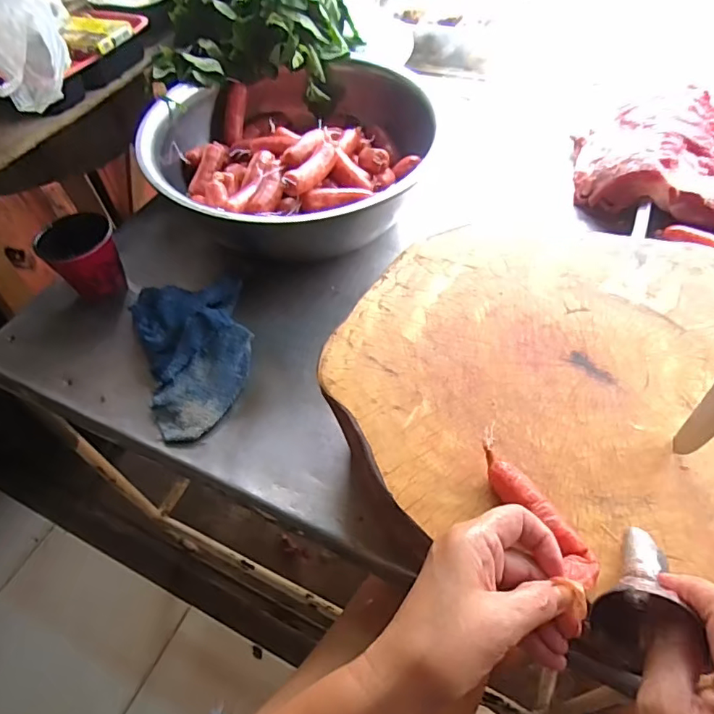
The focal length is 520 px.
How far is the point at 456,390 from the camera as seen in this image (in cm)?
43.3

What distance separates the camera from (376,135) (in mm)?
744

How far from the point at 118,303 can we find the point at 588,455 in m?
0.553

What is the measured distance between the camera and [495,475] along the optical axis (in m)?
0.370

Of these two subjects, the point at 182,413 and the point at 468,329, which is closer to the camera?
the point at 468,329

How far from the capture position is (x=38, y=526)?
1136mm

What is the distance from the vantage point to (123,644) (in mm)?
1018

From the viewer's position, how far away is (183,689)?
999 millimetres

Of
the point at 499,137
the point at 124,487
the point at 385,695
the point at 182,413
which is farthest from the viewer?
the point at 124,487

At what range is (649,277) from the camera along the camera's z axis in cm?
49.5

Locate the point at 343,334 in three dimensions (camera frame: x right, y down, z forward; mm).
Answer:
(-12, -21, 476)

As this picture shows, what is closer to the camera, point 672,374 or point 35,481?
point 672,374

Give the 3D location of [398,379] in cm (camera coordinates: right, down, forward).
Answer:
(3.5, 1.9, 44.4)

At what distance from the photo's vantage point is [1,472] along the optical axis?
1188 mm

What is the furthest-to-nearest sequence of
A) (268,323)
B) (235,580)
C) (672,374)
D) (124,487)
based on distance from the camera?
(235,580), (124,487), (268,323), (672,374)

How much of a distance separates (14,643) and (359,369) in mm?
1118

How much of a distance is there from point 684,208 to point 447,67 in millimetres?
558

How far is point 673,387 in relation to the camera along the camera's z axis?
1.388ft

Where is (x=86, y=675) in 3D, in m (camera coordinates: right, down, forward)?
(-0.513, 0.605, 0.991)

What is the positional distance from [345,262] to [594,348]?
1.097 ft

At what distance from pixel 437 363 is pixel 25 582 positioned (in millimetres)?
1121

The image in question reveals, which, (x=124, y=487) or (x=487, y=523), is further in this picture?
(x=124, y=487)

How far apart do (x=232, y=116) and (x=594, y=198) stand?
0.505 meters
